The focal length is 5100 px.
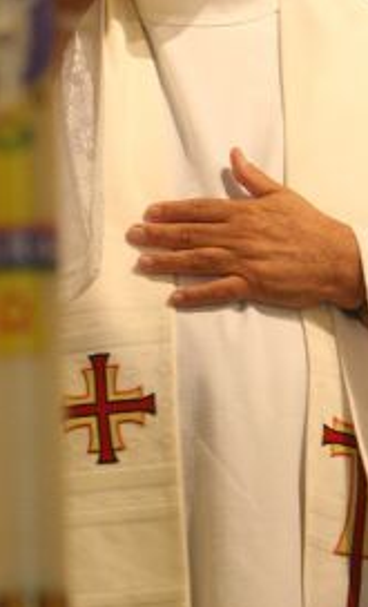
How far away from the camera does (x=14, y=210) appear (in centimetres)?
211

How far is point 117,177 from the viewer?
7.15m

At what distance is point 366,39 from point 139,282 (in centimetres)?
117

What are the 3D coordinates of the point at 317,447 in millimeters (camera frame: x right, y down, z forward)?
(183, 197, 6975)

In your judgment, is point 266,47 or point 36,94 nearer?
point 36,94

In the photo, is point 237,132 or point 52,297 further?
point 237,132

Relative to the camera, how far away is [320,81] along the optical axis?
7.70 m

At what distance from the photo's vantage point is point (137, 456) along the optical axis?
7059 millimetres

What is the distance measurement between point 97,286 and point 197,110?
41 centimetres

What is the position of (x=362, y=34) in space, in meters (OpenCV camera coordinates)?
(0.28, -0.43, 8.06)

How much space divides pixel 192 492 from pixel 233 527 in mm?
130

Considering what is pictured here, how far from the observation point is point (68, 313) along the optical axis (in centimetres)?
712

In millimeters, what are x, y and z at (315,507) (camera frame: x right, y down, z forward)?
(179, 278, 6936)

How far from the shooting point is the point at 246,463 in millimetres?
6960

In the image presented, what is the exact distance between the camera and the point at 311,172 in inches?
294

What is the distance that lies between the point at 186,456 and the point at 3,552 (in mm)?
4970

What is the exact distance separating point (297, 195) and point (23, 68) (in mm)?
4939

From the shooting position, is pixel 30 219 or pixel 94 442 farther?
pixel 94 442

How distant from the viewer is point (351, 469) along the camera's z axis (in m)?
7.03

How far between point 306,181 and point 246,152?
10 centimetres

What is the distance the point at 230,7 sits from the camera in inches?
299
